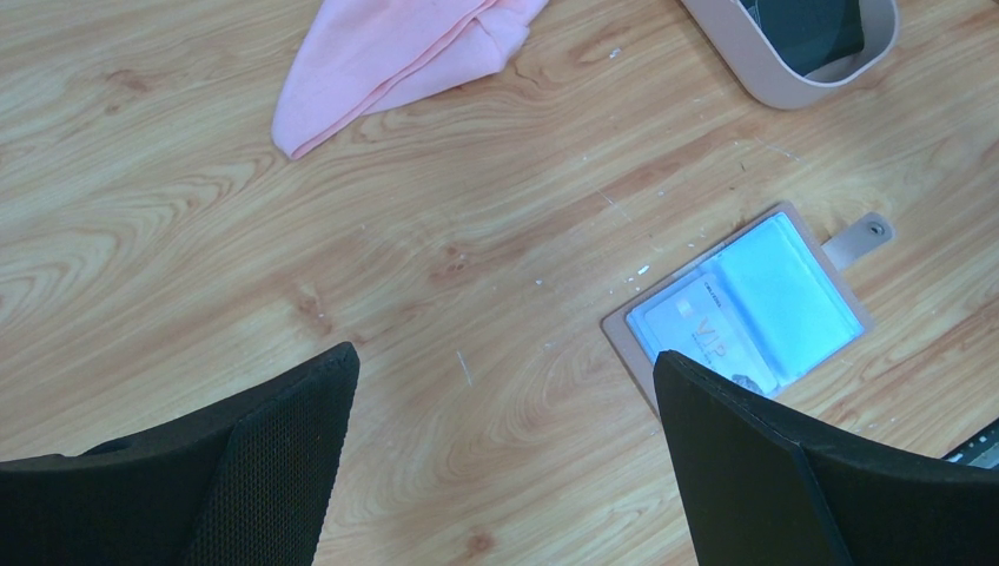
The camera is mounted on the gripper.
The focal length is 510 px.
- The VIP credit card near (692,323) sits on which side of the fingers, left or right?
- Right
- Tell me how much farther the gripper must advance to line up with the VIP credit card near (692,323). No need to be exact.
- Around 0.11 metres
